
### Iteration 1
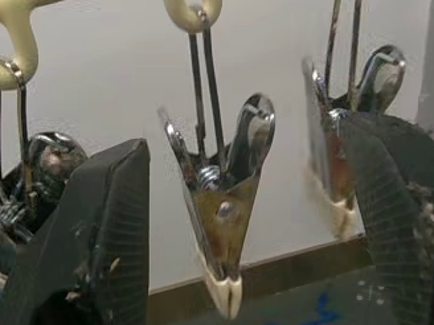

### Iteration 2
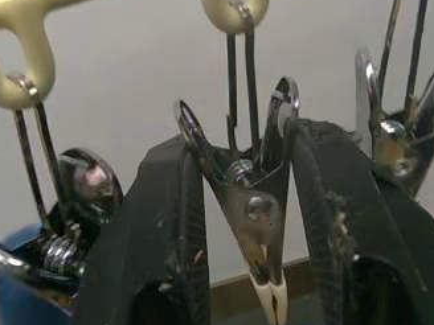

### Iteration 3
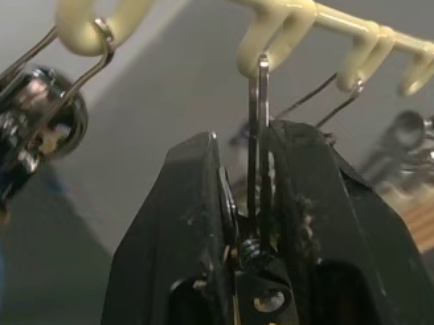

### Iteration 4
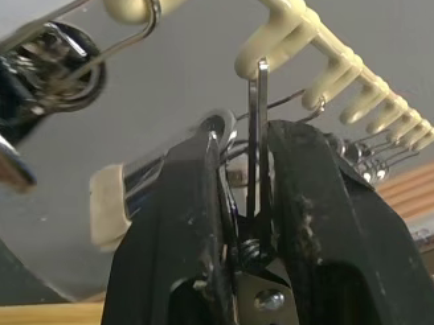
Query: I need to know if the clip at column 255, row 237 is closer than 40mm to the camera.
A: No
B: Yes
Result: A
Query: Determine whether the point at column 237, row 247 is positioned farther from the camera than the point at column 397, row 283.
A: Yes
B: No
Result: A
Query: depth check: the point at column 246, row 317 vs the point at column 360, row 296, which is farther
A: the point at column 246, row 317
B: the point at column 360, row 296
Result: A
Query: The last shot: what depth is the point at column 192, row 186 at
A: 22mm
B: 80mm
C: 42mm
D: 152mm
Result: B
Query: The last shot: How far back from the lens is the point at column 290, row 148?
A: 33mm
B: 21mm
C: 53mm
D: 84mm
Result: D
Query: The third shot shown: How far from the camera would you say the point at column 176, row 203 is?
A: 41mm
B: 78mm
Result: B
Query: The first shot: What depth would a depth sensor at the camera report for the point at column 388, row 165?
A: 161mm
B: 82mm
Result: B
